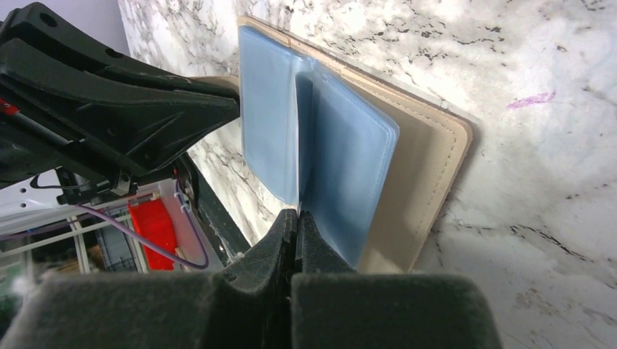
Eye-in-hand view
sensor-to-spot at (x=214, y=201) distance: 39.3 cm
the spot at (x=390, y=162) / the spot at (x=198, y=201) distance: 38.9 cm
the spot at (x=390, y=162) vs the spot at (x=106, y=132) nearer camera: The spot at (x=390, y=162)
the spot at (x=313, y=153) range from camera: 15.0 cm
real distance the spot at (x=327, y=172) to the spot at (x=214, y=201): 28.2 cm
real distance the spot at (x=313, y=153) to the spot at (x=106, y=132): 13.3 cm
